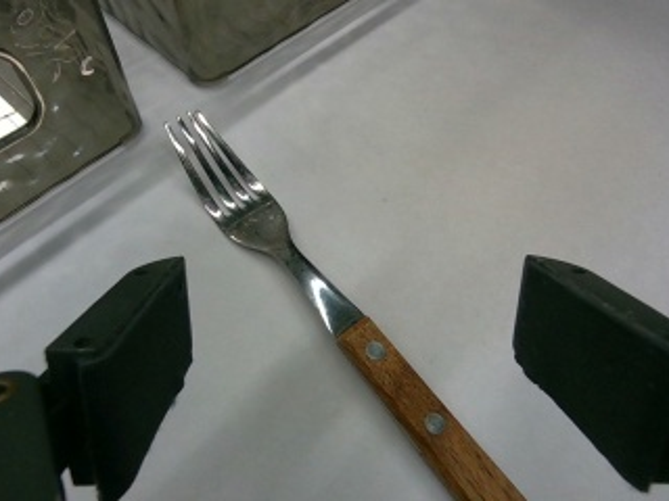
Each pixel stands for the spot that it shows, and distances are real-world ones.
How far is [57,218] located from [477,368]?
16.2 cm

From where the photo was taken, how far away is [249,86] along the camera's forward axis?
0.684 ft

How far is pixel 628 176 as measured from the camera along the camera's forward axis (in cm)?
20.0

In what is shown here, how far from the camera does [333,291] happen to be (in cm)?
15.5

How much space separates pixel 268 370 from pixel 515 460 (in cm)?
8.1

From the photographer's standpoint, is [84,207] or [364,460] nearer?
[364,460]

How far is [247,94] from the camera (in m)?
0.206

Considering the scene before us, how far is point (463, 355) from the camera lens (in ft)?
0.508

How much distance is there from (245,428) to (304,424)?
18 mm

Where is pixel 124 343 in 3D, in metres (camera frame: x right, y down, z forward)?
(-0.032, 0.014, 0.067)

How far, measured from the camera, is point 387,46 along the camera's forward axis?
23.0 cm

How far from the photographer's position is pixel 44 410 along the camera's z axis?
0.195ft

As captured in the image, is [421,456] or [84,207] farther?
[84,207]

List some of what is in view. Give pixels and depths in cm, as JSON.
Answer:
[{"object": "fork", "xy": [293, 272], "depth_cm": 15.8}]

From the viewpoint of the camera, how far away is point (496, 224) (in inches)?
7.17

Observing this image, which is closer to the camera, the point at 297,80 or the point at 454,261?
the point at 454,261

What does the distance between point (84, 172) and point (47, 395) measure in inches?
5.49

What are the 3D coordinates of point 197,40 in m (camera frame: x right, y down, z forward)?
(-0.057, -0.087, 0.185)
